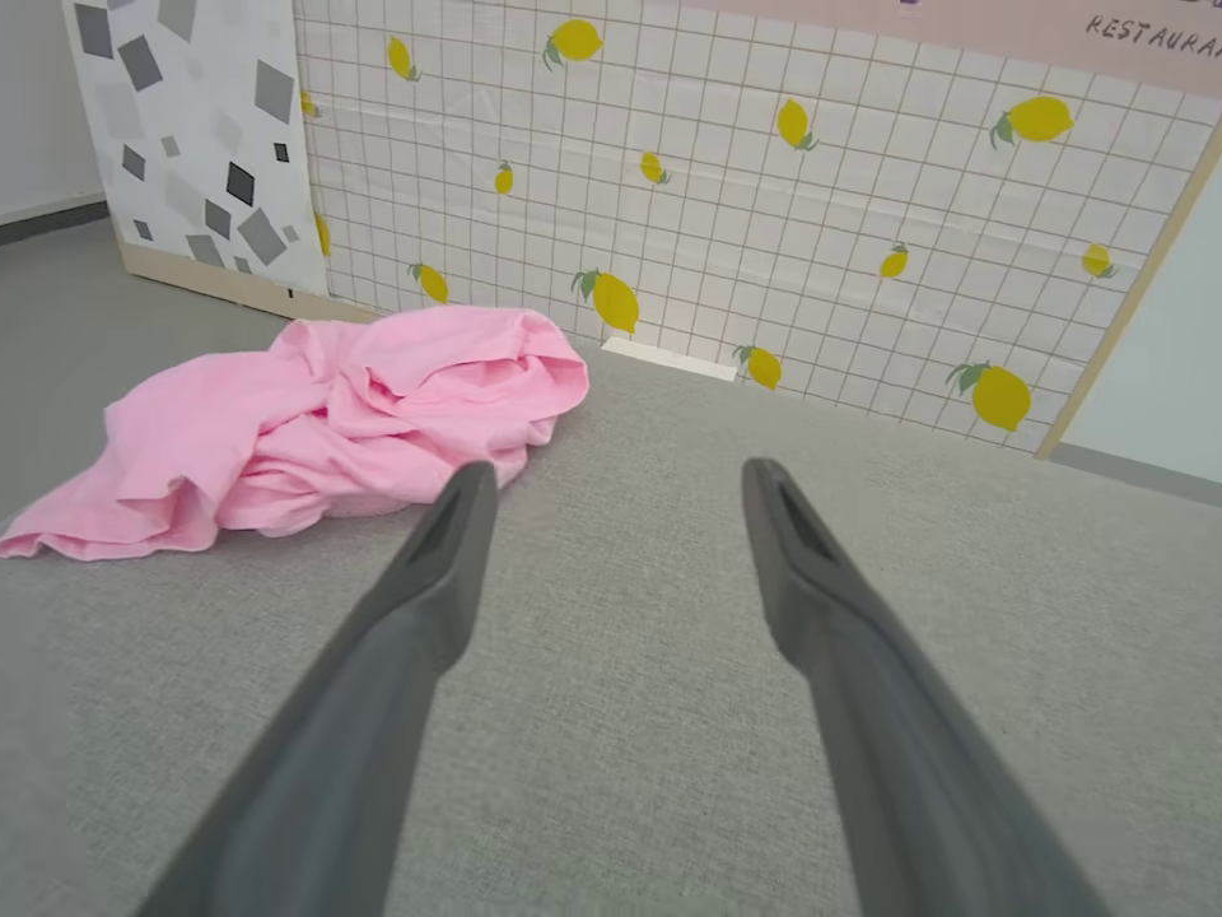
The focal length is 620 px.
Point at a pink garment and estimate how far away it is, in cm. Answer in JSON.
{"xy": [293, 434], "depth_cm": 27.7}
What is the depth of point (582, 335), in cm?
105.0
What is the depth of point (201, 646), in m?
0.242
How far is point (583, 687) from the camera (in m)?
0.242
